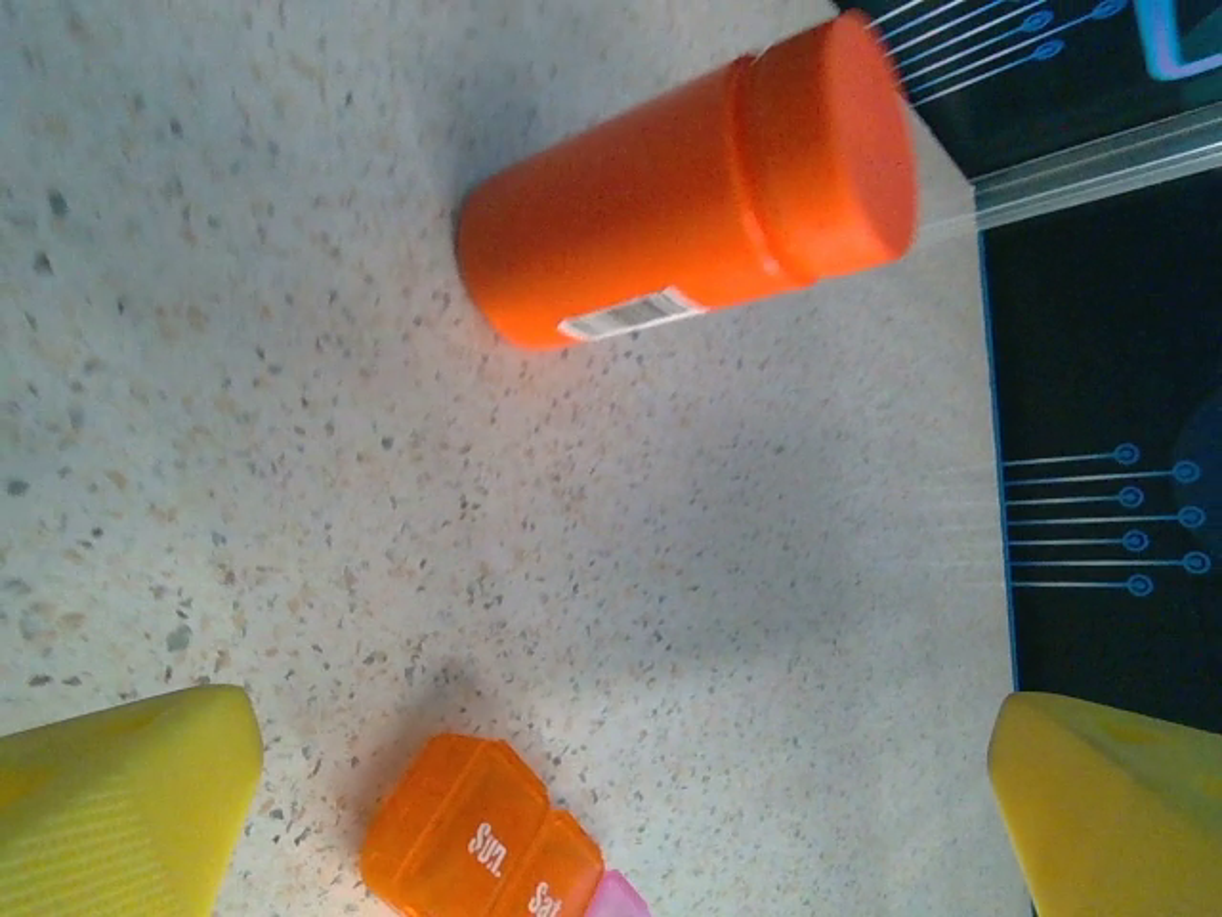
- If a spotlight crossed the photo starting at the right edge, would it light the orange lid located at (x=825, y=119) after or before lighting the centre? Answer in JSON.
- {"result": "before"}
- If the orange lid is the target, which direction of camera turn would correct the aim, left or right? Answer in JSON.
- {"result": "right"}
